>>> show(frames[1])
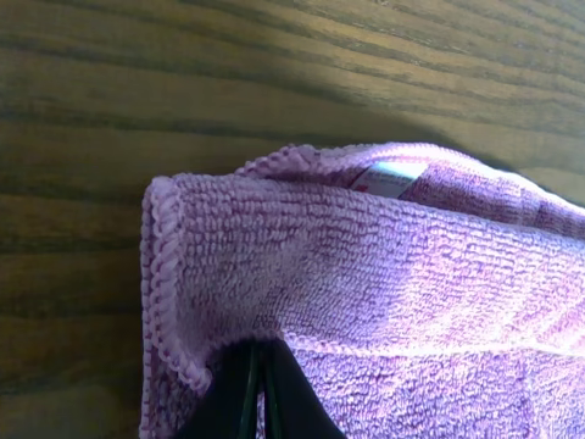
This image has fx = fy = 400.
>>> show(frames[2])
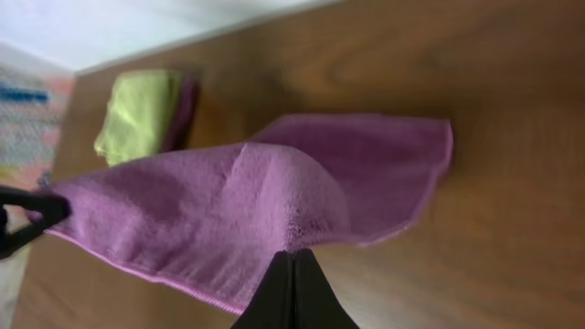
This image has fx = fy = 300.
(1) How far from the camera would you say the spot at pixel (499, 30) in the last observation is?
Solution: The camera is separated from the spot at pixel (499, 30) in the last observation by 259 mm.
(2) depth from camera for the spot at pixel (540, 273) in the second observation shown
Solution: The spot at pixel (540, 273) in the second observation shown is at a depth of 218 mm.
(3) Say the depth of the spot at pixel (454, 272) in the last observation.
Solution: The spot at pixel (454, 272) in the last observation sits 247 mm from the camera.
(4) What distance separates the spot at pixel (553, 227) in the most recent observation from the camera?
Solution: The spot at pixel (553, 227) in the most recent observation is at a depth of 218 mm.
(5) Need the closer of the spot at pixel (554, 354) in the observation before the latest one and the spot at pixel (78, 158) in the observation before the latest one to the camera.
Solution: In the depth comparison of the spot at pixel (554, 354) in the observation before the latest one and the spot at pixel (78, 158) in the observation before the latest one, the closer one is the spot at pixel (78, 158) in the observation before the latest one.
